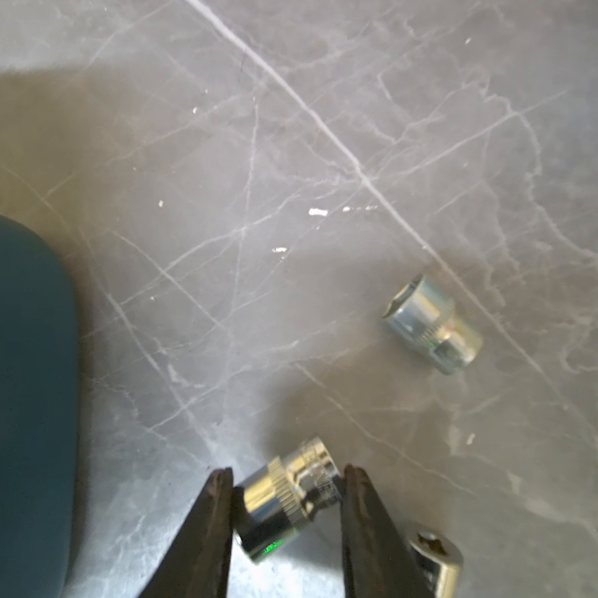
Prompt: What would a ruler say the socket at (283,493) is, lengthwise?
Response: About 2.9 centimeters, I think.

